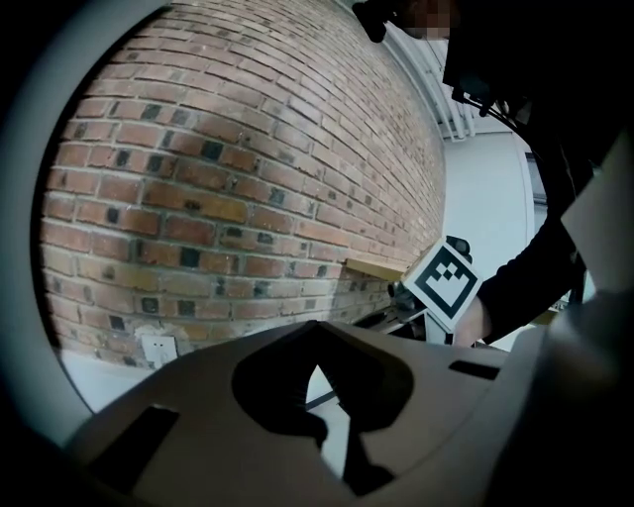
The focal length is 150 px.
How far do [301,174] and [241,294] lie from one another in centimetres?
35.8

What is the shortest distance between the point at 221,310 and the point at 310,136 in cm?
53.8

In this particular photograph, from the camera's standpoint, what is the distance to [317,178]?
42.0 centimetres

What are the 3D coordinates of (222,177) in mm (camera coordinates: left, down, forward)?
(204, -160, 278)

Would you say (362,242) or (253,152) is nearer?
(253,152)

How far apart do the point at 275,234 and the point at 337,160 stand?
0.319 m

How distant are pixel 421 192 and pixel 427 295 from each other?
3.858 ft

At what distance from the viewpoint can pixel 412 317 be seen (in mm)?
118

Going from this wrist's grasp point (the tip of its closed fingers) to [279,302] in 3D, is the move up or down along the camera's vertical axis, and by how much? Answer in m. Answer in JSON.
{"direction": "down", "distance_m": 0.097}

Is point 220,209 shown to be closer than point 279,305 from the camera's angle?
Yes

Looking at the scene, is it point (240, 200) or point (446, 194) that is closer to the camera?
point (240, 200)

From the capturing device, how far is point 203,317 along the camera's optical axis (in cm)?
29.4

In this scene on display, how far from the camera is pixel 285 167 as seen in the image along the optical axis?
35.9cm

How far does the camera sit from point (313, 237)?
44.3 cm

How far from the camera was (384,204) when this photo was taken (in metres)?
0.648

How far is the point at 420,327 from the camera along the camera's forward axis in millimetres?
114

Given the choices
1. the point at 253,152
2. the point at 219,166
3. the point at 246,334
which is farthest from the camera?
the point at 246,334

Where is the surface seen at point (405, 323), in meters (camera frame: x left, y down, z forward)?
(-0.087, 0.070, 0.123)

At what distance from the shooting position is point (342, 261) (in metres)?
0.535

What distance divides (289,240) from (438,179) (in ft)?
5.931

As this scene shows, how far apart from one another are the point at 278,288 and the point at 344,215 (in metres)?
0.321

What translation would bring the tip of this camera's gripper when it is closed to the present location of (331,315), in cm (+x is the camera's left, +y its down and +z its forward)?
(-5.5, 19.8, 44.0)

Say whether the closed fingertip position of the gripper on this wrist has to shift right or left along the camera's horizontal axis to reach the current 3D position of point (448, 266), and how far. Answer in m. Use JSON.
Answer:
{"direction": "right", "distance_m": 0.118}

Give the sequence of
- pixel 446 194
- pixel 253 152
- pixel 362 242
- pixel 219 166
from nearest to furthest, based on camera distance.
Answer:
pixel 219 166 → pixel 253 152 → pixel 362 242 → pixel 446 194

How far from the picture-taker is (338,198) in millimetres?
475

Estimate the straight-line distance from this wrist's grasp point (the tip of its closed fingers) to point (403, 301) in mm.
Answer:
95

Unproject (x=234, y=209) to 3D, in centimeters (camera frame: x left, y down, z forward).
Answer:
(18.2, -9.3, 30.7)
